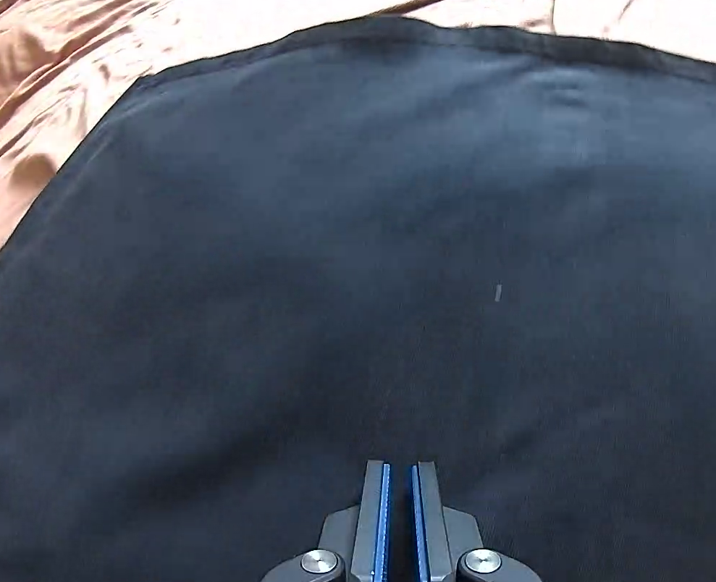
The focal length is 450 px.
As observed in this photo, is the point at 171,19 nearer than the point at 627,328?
No

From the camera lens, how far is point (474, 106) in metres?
0.175

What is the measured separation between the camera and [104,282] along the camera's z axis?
7.17 inches

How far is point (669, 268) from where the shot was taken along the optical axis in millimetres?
118

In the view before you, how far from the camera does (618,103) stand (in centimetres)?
16.0

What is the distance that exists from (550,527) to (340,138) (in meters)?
0.159

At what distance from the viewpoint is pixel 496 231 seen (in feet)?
0.466

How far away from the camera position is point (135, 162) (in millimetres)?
223

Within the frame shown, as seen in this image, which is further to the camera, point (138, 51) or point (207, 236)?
point (138, 51)

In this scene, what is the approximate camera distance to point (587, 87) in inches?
6.65

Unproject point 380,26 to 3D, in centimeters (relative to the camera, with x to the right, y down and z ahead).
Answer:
(0.9, -15.1, 22.9)

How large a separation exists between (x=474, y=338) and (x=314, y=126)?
4.72 inches

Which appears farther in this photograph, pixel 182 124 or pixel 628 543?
pixel 182 124

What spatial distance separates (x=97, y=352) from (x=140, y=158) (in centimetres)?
11.4

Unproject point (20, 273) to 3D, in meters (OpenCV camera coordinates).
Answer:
(-0.190, -0.018, 0.207)

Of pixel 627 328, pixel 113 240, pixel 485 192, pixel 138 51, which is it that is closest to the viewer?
pixel 627 328

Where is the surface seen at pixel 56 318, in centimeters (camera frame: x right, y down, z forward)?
(-14.1, 0.7, 18.0)

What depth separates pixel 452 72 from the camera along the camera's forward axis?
19.0 centimetres

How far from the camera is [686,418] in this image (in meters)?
0.096

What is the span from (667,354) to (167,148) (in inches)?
9.33

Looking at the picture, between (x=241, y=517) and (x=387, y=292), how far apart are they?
7.9 cm

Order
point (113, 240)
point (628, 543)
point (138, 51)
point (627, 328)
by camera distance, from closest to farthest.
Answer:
point (628, 543) → point (627, 328) → point (113, 240) → point (138, 51)

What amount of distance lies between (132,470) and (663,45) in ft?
1.057
